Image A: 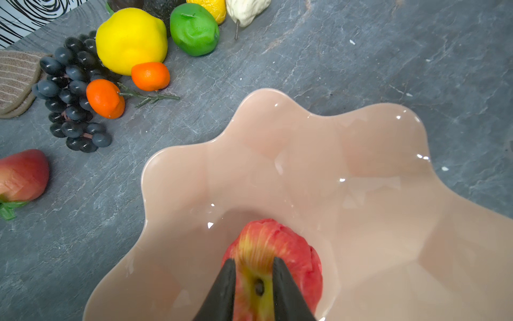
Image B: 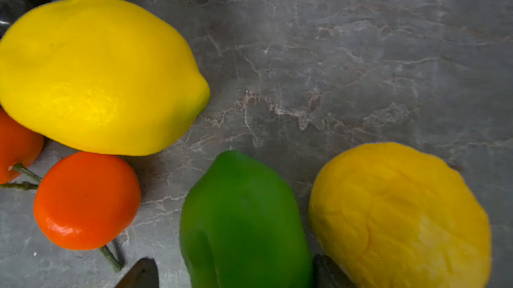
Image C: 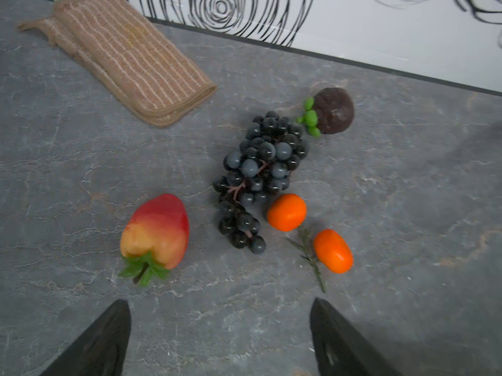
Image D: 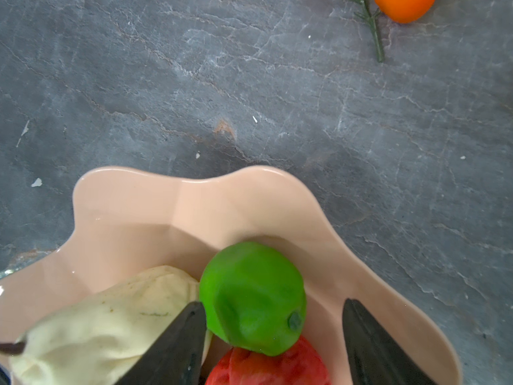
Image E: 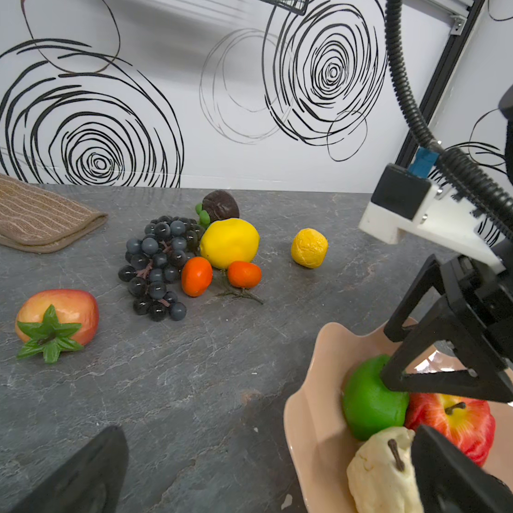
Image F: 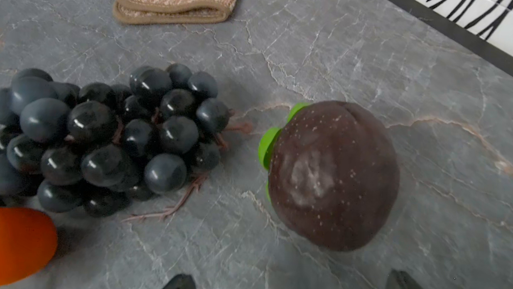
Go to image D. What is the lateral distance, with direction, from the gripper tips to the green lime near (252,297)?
It comes to 8 millimetres left.
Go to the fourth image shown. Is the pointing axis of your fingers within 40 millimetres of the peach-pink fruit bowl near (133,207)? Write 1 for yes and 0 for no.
0
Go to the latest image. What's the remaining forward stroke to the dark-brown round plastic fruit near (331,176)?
Roughly 23 millimetres ahead of the tips.
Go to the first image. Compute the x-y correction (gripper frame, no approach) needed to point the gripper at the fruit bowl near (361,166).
Roughly 85 millimetres right and 22 millimetres up.
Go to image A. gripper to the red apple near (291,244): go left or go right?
The answer is right.
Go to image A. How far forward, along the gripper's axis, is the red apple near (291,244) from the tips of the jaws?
About 9 millimetres along the axis.
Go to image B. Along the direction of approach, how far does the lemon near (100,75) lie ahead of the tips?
Approximately 23 millimetres.
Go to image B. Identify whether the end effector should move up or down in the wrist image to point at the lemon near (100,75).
Direction: up.
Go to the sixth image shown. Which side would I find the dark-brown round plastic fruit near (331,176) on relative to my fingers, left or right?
Hmm, right.
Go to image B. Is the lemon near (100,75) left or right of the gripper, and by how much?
44 millimetres left to line up with the lemon near (100,75).
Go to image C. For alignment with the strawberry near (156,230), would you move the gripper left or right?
Going by the photo, left.
